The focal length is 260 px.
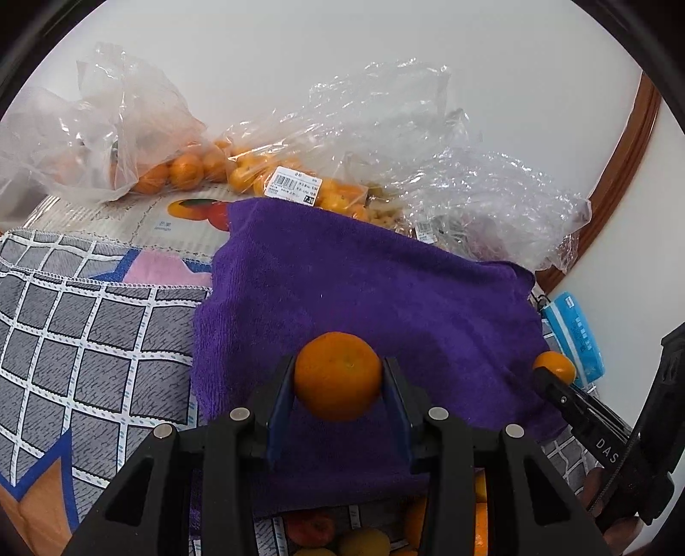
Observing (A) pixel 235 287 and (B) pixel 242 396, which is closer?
(B) pixel 242 396

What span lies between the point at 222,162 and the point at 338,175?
134 mm

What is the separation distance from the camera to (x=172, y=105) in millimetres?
144

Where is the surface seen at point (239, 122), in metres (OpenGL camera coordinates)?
(-0.121, 0.213, -0.254)

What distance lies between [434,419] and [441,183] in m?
0.282

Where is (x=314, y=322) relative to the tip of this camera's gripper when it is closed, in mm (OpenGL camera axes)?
(-16, 17, -48)

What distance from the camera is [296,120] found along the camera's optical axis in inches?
9.20

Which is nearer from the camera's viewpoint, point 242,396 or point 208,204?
point 242,396

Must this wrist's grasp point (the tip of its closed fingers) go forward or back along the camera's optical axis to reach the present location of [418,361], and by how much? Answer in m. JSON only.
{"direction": "forward", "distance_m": 0.061}

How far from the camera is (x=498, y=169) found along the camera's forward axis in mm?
235

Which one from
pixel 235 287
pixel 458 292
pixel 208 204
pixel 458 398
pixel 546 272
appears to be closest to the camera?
pixel 235 287

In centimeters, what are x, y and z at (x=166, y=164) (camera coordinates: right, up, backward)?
(-18.0, 13.8, -20.6)

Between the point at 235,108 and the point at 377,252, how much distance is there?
0.828 feet

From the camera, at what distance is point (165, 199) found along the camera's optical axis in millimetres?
208

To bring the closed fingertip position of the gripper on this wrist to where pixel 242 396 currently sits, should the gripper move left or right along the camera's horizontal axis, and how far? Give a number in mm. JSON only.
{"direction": "left", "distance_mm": 42}

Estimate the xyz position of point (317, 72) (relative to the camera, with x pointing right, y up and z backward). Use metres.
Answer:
(-0.023, 0.258, -0.221)

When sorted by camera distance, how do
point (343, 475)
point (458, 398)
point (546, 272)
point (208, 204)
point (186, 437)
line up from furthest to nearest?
point (546, 272) > point (208, 204) > point (458, 398) > point (343, 475) > point (186, 437)

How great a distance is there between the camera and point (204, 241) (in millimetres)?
196

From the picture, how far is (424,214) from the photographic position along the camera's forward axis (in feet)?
0.913

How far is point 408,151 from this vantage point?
10.70 inches

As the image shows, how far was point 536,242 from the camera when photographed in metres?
0.276

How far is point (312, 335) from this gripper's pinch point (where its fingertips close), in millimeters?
45

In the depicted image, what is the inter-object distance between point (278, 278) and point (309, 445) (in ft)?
0.355

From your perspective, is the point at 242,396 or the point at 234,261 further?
the point at 234,261

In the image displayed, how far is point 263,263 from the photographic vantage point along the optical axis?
0.166 m

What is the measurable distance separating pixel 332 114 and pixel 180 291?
0.228m

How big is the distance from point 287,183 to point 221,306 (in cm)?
17.8
